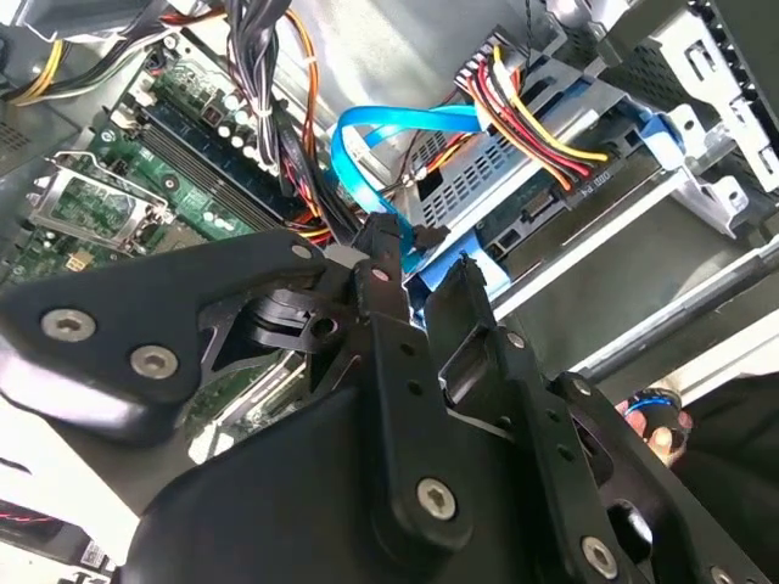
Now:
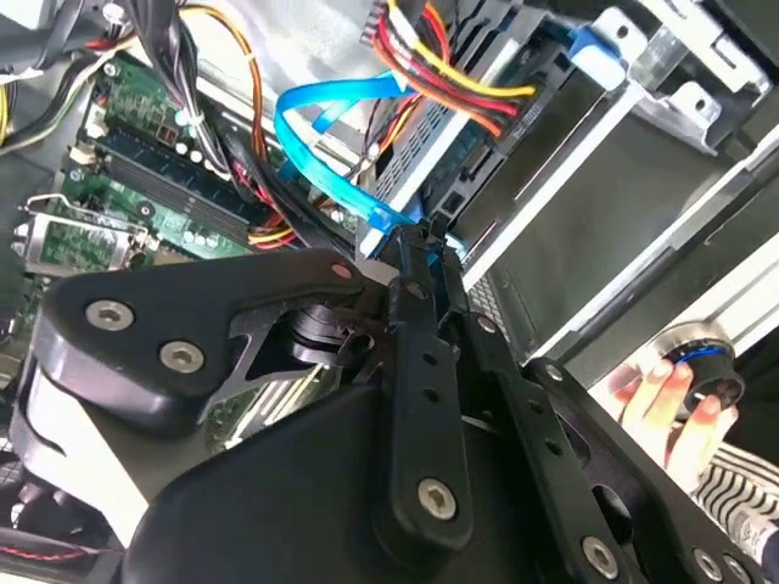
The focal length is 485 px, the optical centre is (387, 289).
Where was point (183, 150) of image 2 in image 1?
[225, 133]
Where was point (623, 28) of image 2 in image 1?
[690, 122]
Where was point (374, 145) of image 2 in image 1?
[423, 168]
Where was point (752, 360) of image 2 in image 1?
hidden
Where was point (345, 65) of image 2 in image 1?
[393, 87]
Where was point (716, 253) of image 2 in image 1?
[721, 321]
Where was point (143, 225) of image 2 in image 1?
[163, 197]
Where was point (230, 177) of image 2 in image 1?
[273, 169]
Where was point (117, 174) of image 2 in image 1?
[150, 143]
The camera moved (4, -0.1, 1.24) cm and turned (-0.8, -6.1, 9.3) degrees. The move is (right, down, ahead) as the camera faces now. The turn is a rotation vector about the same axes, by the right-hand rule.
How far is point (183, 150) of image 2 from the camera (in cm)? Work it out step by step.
Same point in image 1: (225, 133)
Lens distortion: small
With the camera's turn undone = (225, 133) rotated by (0.8, 6.1, -9.3) degrees = (257, 154)
Shift in x = 257 - 183 = 74 px
Pixels from centre = 257 - 387 = -130 px
Depth = (focal length × move right - pixels from centre × move ahead) / shift = (485 × 4 - (-130) × 1.24) / 74 = (1940 - (-161.2)) / 74 = 2101.2 / 74 = 28.4 cm
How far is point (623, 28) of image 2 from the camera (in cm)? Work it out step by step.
Same point in image 1: (690, 122)
Lens distortion: small
With the camera's turn undone = (690, 122) rotated by (0.8, 6.1, -9.3) degrees = (734, 47)
Shift in x = 734 - 623 = 111 px
Pixels from centre = 734 - 387 = 347 px
Depth = (focal length × move right - pixels from centre × move ahead) / shift = (485 × 4 - 347 × 1.24) / 111 = (1940 - 430.28) / 111 = 1509.72 / 111 = 13.6 cm
